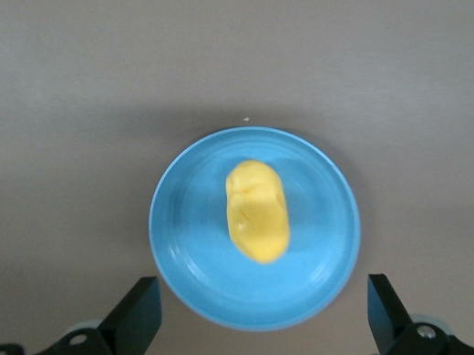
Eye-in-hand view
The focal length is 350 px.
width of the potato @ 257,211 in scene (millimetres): 52
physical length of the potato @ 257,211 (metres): 0.094
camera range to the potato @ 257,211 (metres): 0.307
